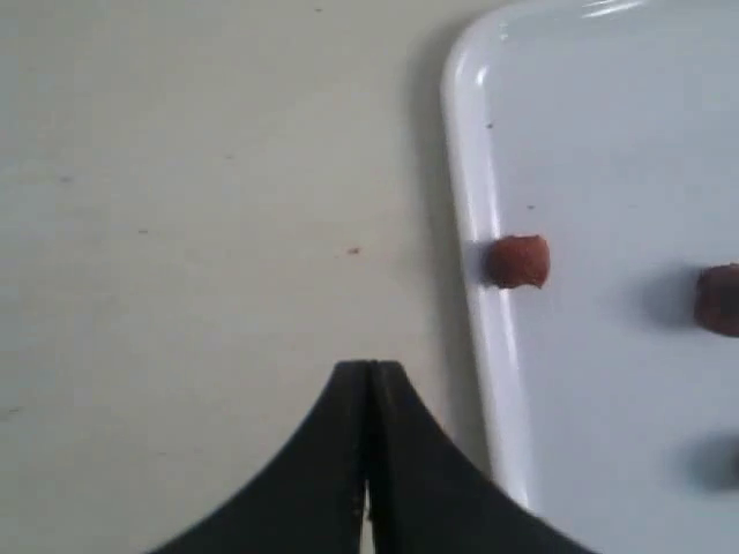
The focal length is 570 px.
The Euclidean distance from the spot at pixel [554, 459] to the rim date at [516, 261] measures 9.3 cm.
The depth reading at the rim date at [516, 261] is 22.9 cm.
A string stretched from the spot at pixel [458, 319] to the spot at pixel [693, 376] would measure 10.0 cm.
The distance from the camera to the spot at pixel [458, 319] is 25.3 cm.
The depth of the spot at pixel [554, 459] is 25.1 cm.
